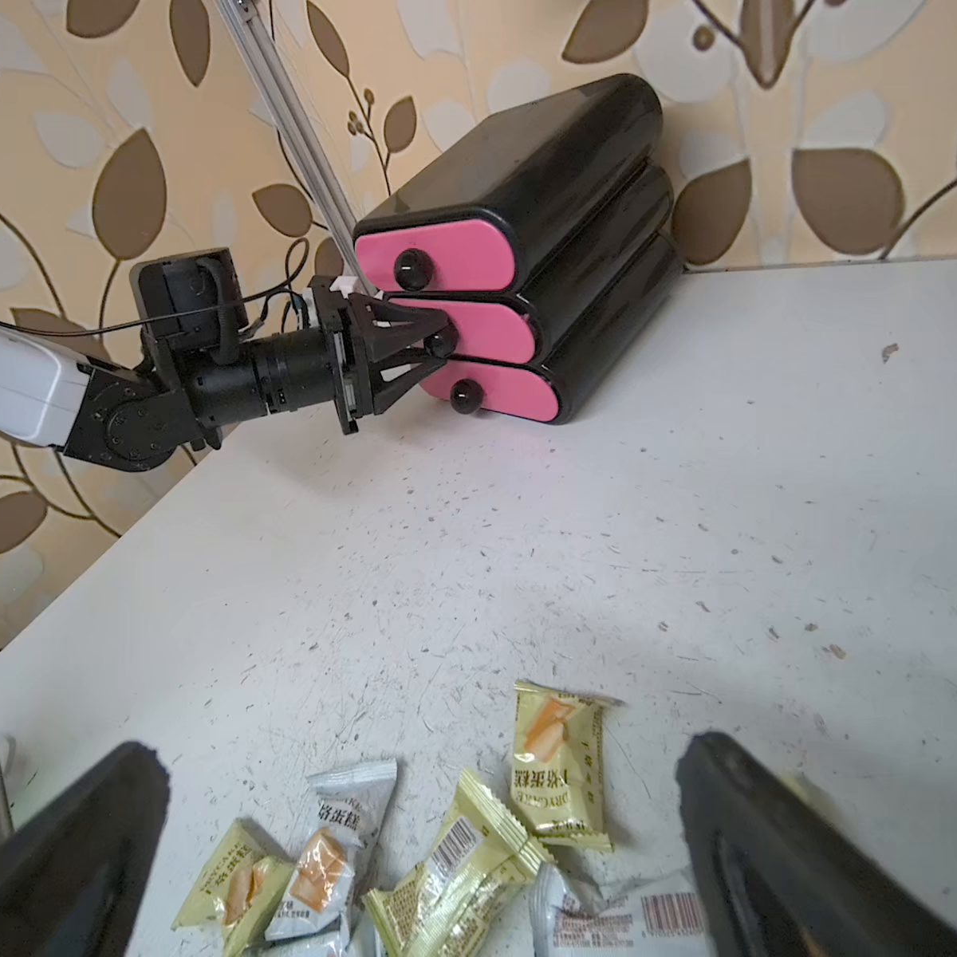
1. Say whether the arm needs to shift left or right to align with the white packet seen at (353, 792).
left
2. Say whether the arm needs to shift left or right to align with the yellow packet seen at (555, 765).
right
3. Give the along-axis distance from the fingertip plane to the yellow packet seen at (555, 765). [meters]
0.111
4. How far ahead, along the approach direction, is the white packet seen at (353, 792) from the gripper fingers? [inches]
5.4
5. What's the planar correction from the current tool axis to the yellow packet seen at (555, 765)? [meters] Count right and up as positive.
[0.070, -0.148]
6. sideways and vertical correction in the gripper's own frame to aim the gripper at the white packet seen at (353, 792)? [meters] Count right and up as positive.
[-0.033, -0.206]
